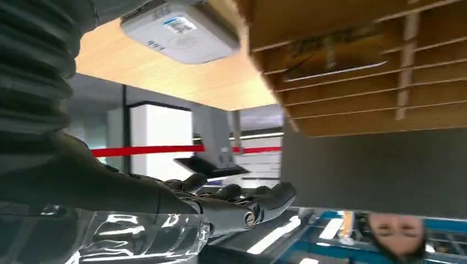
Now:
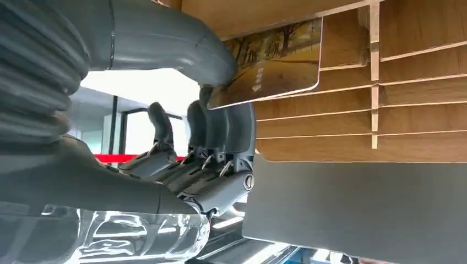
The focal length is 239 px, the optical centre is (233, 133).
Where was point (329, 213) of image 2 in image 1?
[358, 179]
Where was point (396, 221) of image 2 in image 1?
[416, 181]
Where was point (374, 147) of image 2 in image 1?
[399, 118]
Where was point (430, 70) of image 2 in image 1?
[453, 55]
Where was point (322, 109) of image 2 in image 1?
[361, 90]
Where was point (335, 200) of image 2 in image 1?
[362, 167]
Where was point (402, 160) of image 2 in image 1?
[424, 128]
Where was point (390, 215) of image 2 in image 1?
[411, 176]
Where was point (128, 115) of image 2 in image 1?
[131, 109]
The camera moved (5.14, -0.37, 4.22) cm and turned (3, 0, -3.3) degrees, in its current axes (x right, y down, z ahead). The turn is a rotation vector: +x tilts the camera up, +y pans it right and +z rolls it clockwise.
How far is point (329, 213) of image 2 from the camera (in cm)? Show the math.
Match in image 1: (358, 179)
Lens distortion: small
Corrected for the turn = (358, 179) rotated by (-3, 0, 3.3) degrees = (356, 199)
Disparity in x = 356 - 329 = 27 px
Pixels from centre = 356 - 233 = 123 px
Depth = (focal length · move right - pixels from centre · move ahead) / disparity = (239 · 5.14 - 123 · 4.22) / 27 = (1228.46 - 519.06) / 27 = 709.4 / 27 = 26.3 cm
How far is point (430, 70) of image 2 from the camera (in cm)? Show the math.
Match in image 1: (453, 55)
Lens distortion: small
Corrected for the turn = (453, 55) rotated by (-3, 0, 3.3) degrees = (454, 81)
Disparity in x = 454 - 430 = 24 px
Pixels from centre = 454 - 233 = 221 px
Depth = (focal length · move right - pixels from centre · move ahead) / disparity = (239 · 5.14 - 221 · 4.22) / 24 = (1228.46 - 932.62) / 24 = 295.84 / 24 = 12.3 cm
